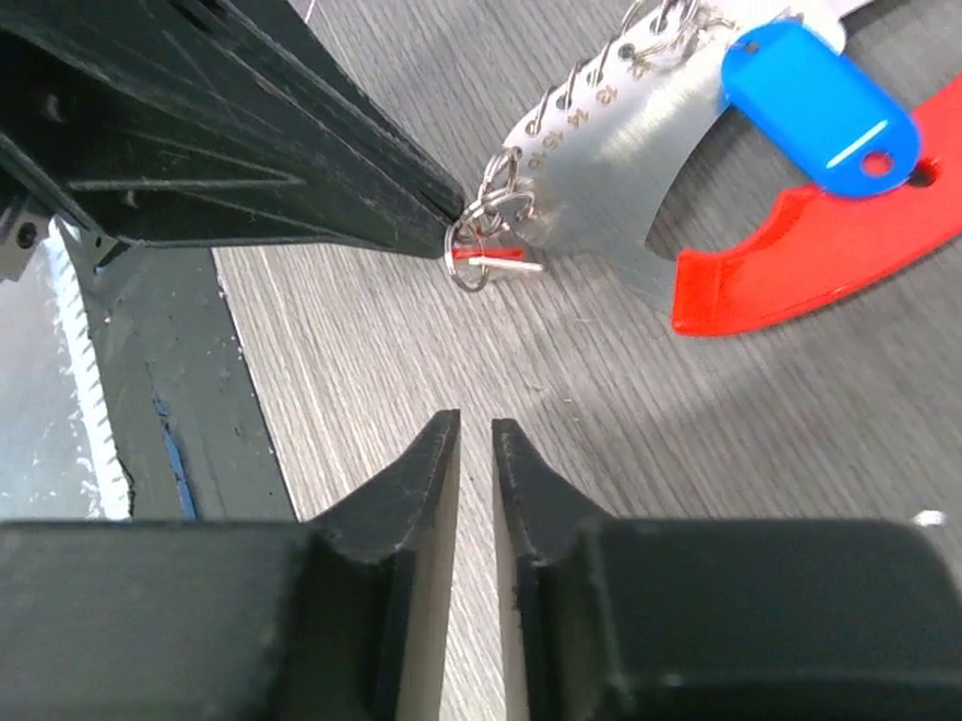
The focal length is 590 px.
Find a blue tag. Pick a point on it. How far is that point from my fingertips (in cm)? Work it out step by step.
Where the fingertips would meet: pixel (472, 431), depth ≈ 14.9 cm
Blue tag: pixel (806, 96), depth ≈ 12.9 cm
Forward = object depth - fingertip depth = 12.9 - 14.9 = -2.0 cm
Right of the fingertips ≈ 7.4 cm
Down from the fingertips ≈ -7.6 cm
Total distance = √(forward² + right² + down²) = √((-2.0)² + 7.4² + (-7.6)²) = 10.8 cm
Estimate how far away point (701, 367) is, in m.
0.159
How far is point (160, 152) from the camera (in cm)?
11.8
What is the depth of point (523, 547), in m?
0.068
